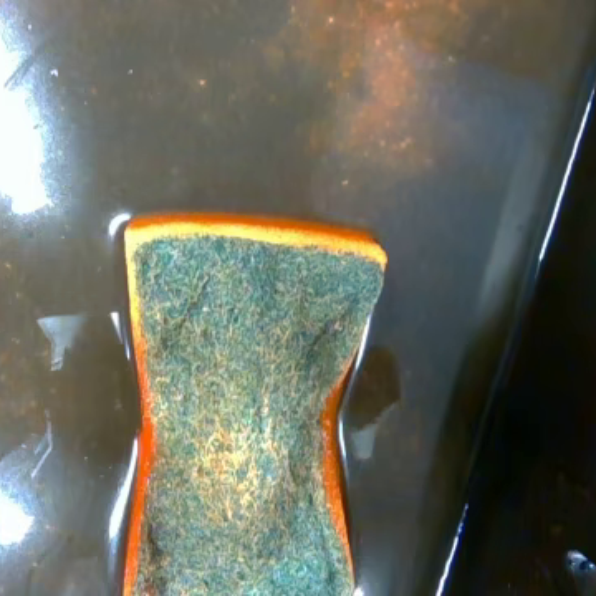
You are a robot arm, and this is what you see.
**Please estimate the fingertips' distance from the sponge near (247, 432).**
0.017 metres

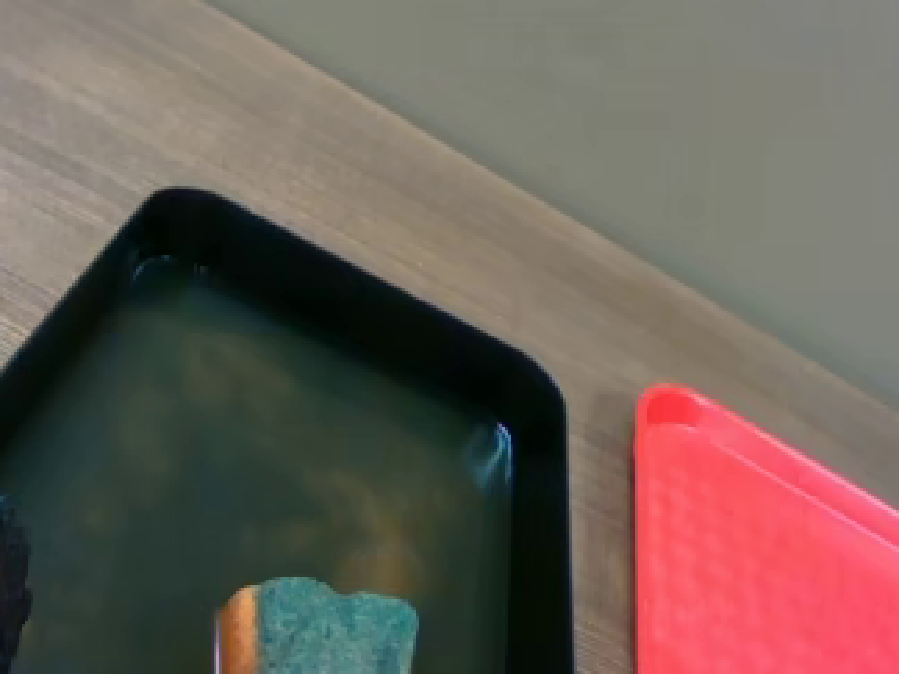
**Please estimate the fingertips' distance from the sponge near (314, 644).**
0.168 metres

